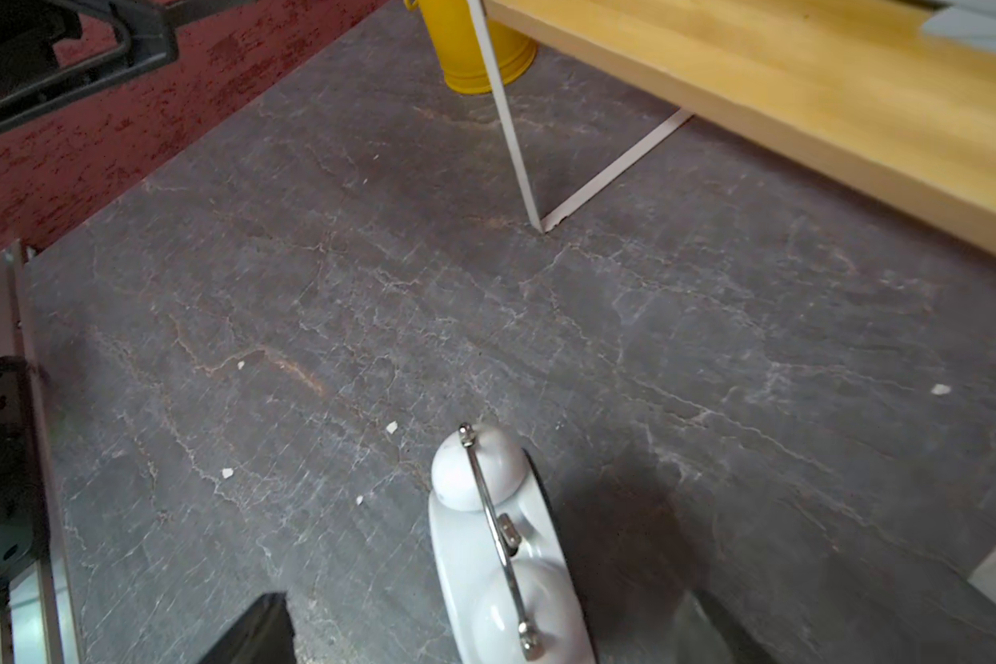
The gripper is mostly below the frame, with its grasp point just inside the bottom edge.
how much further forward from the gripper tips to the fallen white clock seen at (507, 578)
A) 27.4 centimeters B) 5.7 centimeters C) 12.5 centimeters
B)

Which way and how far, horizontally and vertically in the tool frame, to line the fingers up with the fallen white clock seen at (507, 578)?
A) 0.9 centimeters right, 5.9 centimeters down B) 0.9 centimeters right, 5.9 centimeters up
A)

